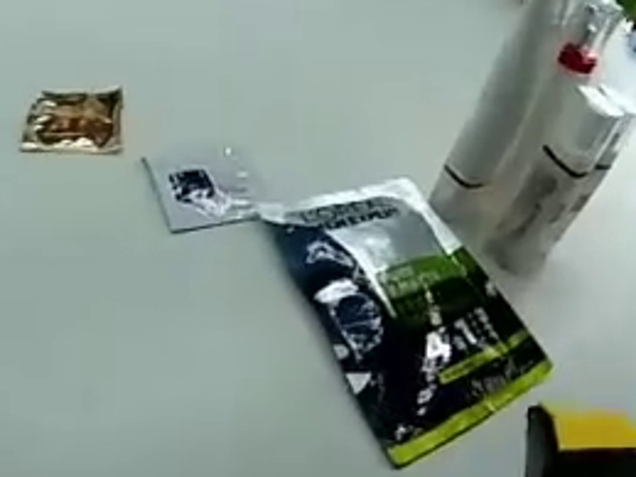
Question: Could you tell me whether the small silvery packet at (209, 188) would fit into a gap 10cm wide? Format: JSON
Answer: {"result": true}

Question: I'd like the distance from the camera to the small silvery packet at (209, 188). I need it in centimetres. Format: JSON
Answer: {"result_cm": 30.5}

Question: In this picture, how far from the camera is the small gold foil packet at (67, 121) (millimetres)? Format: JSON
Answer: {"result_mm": 325}

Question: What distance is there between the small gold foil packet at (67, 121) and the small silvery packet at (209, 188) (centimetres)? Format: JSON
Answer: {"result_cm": 10.7}

